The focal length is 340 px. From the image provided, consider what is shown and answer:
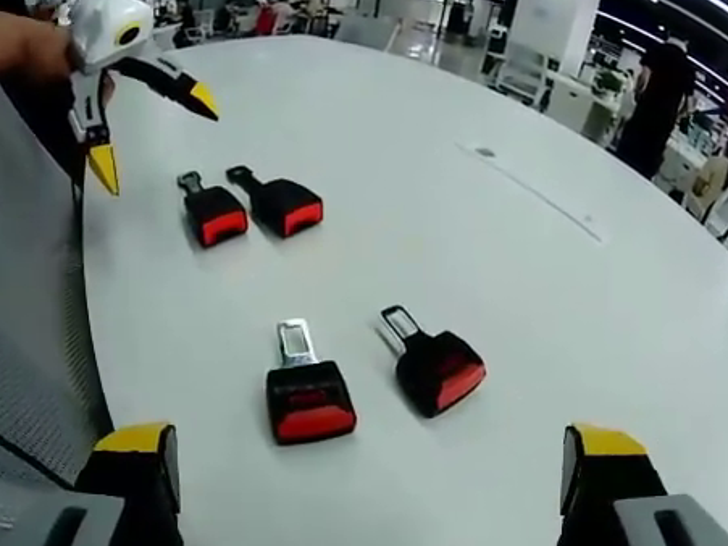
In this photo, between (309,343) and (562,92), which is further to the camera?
(562,92)

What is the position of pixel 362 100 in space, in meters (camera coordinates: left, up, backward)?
(0.002, 0.385, -0.697)

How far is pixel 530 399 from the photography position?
24.4 cm

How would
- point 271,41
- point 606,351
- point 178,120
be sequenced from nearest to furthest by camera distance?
point 606,351, point 178,120, point 271,41

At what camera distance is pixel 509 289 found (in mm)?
337

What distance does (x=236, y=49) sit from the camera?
44.34 inches

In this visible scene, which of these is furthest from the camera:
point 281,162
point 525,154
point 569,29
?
point 569,29

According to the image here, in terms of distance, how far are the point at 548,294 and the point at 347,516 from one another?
0.993ft

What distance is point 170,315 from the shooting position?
0.824ft

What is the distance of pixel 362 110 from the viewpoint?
0.650 metres

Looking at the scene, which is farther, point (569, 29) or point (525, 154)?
point (569, 29)

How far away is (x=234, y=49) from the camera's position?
113.5 cm

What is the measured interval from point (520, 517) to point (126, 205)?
0.510m

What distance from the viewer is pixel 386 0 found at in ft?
12.034

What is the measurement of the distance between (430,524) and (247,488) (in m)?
0.115

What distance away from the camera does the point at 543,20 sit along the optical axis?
3.041 m

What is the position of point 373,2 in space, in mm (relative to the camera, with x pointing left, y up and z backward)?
(-161, 3836, -3721)

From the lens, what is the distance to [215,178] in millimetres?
410

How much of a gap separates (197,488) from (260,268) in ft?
0.652

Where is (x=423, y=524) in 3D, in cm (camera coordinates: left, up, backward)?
(-3.8, -15.5, -16.7)

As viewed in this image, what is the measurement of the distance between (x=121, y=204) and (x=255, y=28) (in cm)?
425.8

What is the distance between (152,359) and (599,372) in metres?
0.403

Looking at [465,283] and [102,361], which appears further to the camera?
[465,283]
